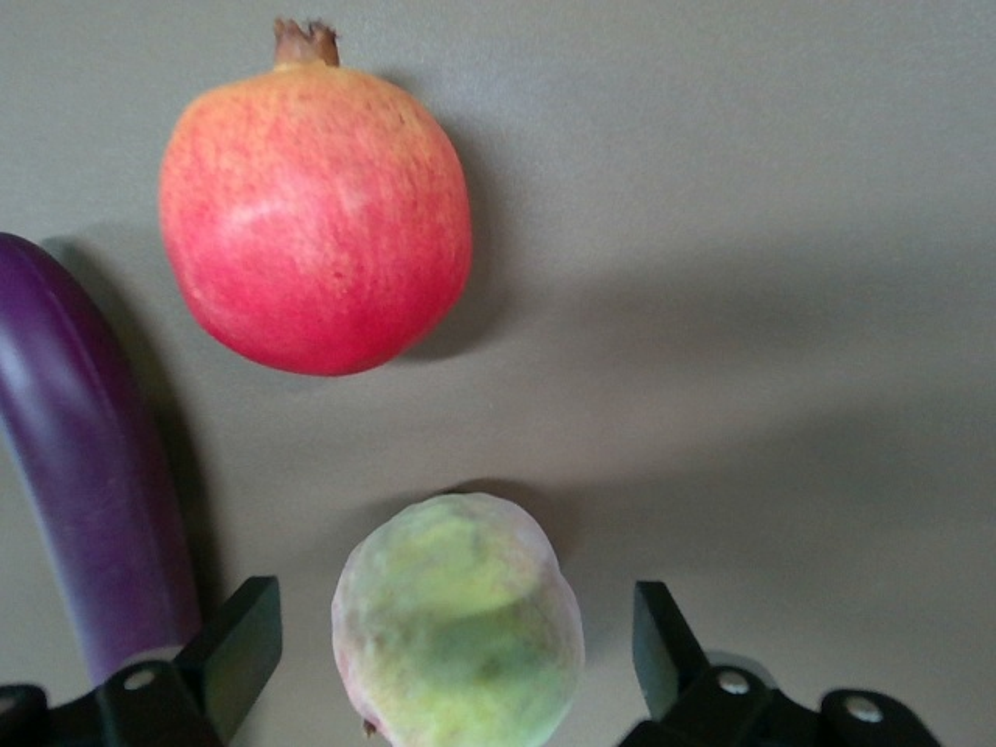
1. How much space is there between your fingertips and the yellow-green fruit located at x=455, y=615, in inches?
Approx. 0.4in
